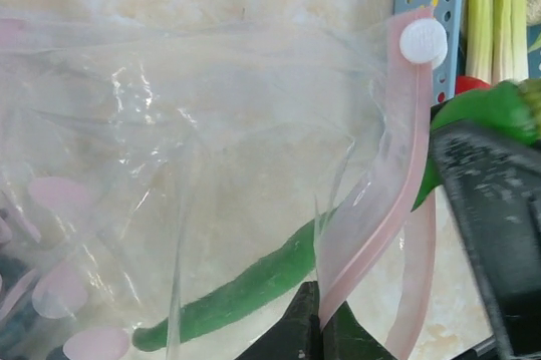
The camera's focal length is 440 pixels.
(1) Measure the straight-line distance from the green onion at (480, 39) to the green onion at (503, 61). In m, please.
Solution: About 0.029m, straight-line.
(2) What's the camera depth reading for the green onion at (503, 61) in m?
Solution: Close to 0.387m.
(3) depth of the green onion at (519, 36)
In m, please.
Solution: The green onion at (519, 36) sits about 0.382m away.
